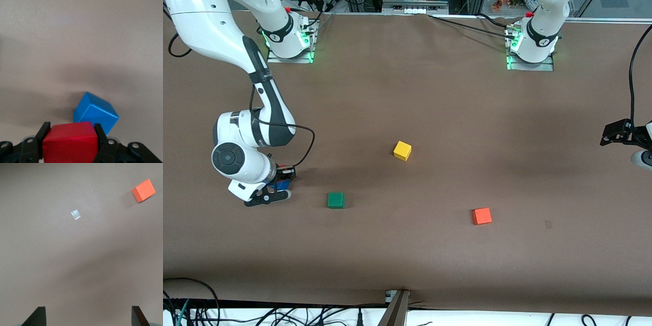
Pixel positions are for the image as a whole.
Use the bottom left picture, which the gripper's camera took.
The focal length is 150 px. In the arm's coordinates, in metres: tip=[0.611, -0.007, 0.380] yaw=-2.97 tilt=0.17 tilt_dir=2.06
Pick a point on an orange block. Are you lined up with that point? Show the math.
Orange block: pixel (144, 190)
Where the gripper would land: (89, 245)
Offset right in the image ≈ 0.184 m
Offset up in the image ≈ 0.182 m
Image right, in the arm's axes = (cos(yaw), sin(yaw)) = (cos(-2.97), sin(-2.97)) = (-0.985, -0.171)
Image up, in the arm's axes = (-sin(yaw), cos(yaw)) = (0.171, -0.985)
Move = offset right × image right + offset up × image up = 0.184 × (-0.985, -0.171) + 0.182 × (0.171, -0.985) = (-0.150, -0.211) m
New position = tip + move = (0.611, -0.007) + (-0.150, -0.211) = (0.461, -0.218) m
Distance to move = √((-0.150)² + (-0.211)²) = 0.259 m
Lined up (within 0.02 m)? 0.259 ≥ 0.02, so no
